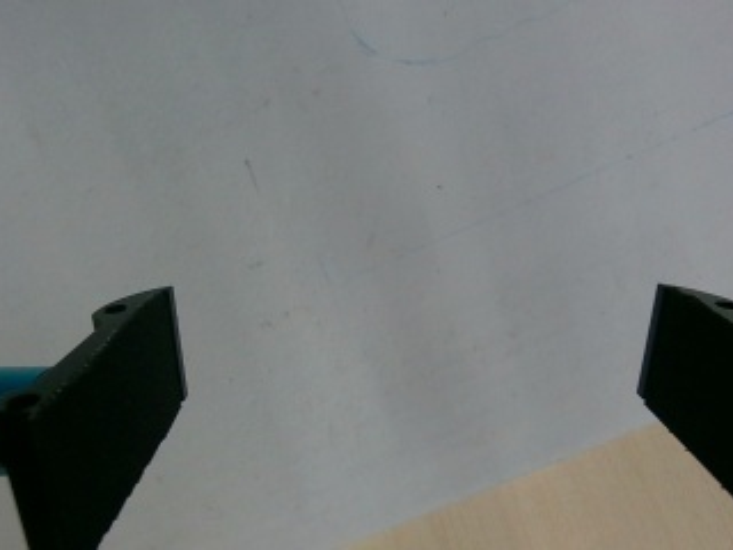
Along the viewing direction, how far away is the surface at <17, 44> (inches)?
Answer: It's roughly 8 inches from the lens.
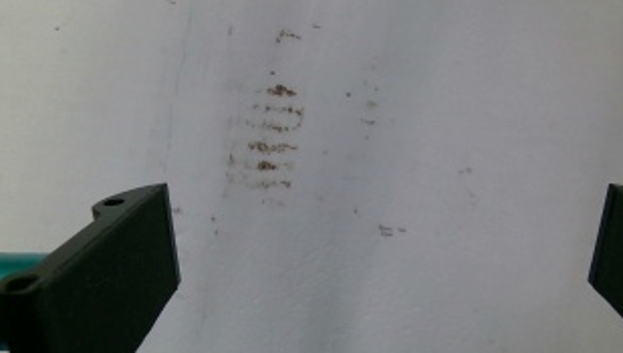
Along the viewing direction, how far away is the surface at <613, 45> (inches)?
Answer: It's roughly 10 inches from the lens.
